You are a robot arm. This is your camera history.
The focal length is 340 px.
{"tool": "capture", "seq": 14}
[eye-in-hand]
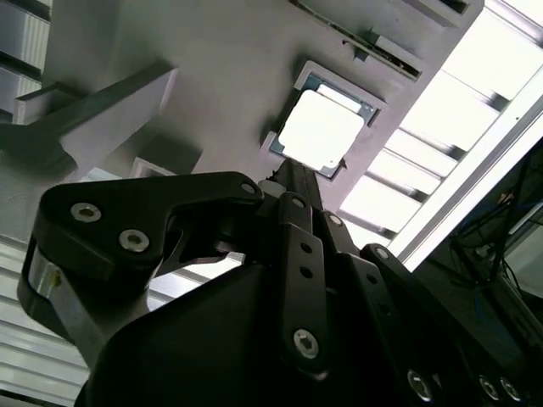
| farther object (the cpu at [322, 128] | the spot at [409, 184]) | the spot at [409, 184] |
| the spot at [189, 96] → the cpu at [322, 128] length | 8.7 centimetres |
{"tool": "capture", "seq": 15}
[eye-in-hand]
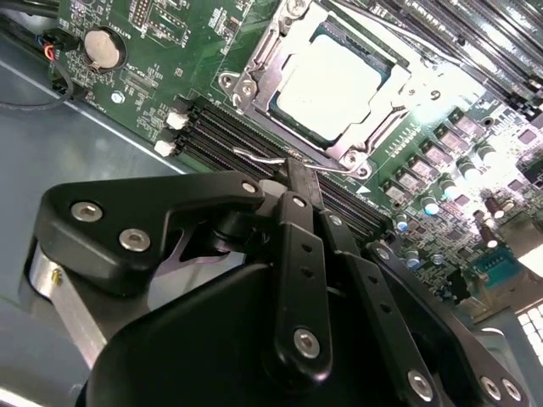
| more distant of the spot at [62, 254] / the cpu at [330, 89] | the cpu at [330, 89] |
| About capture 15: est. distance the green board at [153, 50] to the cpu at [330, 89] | 9.9 centimetres |
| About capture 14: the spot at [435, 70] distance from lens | 20.2 centimetres |
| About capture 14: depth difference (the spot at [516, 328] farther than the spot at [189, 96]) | 63.3 centimetres |
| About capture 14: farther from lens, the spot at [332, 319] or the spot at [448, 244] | the spot at [448, 244] |
